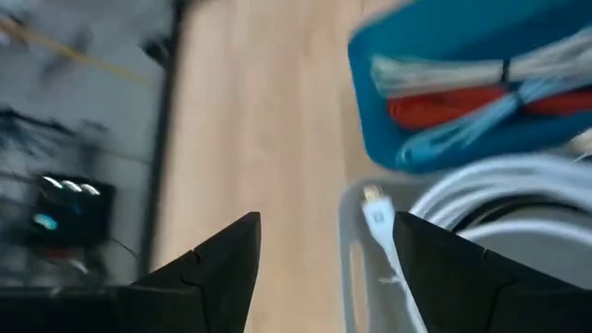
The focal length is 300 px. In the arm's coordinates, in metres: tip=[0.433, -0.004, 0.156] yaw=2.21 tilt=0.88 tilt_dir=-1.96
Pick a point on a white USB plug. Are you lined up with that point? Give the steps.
White USB plug: pixel (376, 215)
Going straight down, the gripper lands at: (418, 256)
Offset right in the picture ≈ -0.009 m
Offset up in the picture ≈ 0.020 m
Picture right, in the arm's axes = (cos(yaw), sin(yaw)) = (cos(2.21), sin(2.21)) = (-0.597, 0.803)
Picture up, in the arm's axes = (-sin(yaw), cos(yaw)) = (-0.803, -0.597)
Move = offset right × picture right + offset up × picture up = -0.009 × (-0.597, 0.803) + 0.020 × (-0.803, -0.597) = (-0.011, -0.019) m
Goal = tip + move = (0.433, -0.004) + (-0.011, -0.019) = (0.422, -0.023) m
Distance to move = √((-0.011)² + (-0.019)²) = 0.022 m
Lined up (within 0.02 m)? 0.022 ≥ 0.02, so no
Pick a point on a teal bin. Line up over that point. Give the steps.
Teal bin: pixel (445, 51)
Going straight down, the gripper lands at: (418, 256)
Offset right in the picture ≈ 0.050 m
Offset up in the picture ≈ 0.157 m
Picture right, in the arm's axes = (cos(yaw), sin(yaw)) = (cos(2.21), sin(2.21)) = (-0.597, 0.803)
Picture up, in the arm's axes = (-sin(yaw), cos(yaw)) = (-0.803, -0.597)
Move = offset right × picture right + offset up × picture up = 0.050 × (-0.597, 0.803) + 0.157 × (-0.803, -0.597) = (-0.156, -0.054) m
Goal = tip + move = (0.433, -0.004) + (-0.156, -0.054) = (0.277, -0.058) m
Distance to move = √((-0.156)² + (-0.054)²) = 0.165 m
Lined up before the move (within 0.02 m)? 0.165 ≥ 0.02, so no
